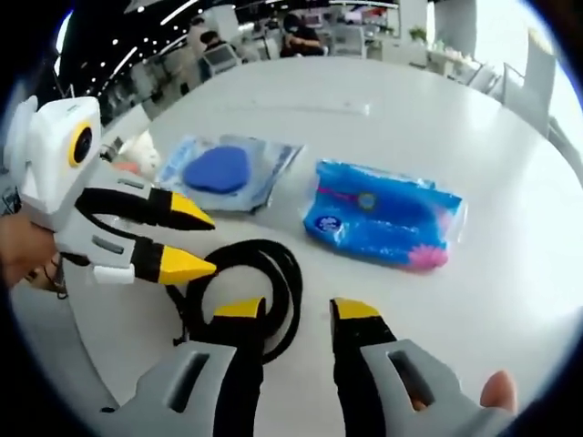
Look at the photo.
[request] Estimate how far the spot at (430,189) lies from the blue tissue pack seen at (383,217) in the physical scene.
A) 9.0cm
B) 16.9cm
C) 31.7cm
D) 4.8cm
[reply] D
[request] I need to know if the blue tissue pack seen at (383,217) is closer than 20cm to the camera.
A) Yes
B) No
[reply] A
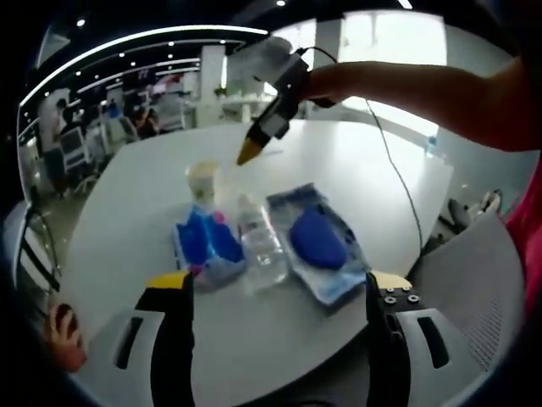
[request] Estimate how far the spot at (392,112) lies from the blue packet seen at (318,244) in the physical scene.
A) 134.3cm
B) 455.7cm
C) 839.4cm
D) 247.4cm
[reply] D
[request] I need to know if the blue packet seen at (318,244) is closer than 14cm to the camera.
A) No
B) Yes
[reply] A
